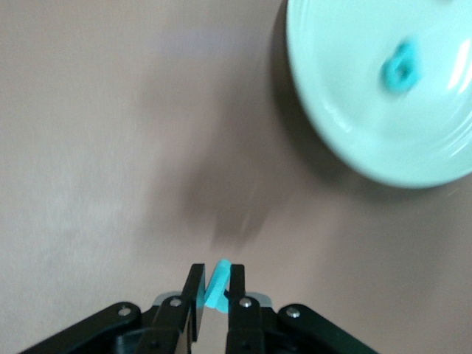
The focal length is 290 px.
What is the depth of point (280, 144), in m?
0.200
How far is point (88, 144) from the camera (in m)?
0.178
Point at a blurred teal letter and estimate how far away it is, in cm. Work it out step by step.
Position in the image: (402, 66)
Opposite edges: (396, 49), (401, 93)
Apparent size = √((401 − 396)² + (93 − 49)²) = 44 px
Actual size ≈ 3.0 cm
Distance = focal length × actual size ÷ apparent size = 290 × 3.0 ÷ 44 = 19.8 cm
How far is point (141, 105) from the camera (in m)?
0.180
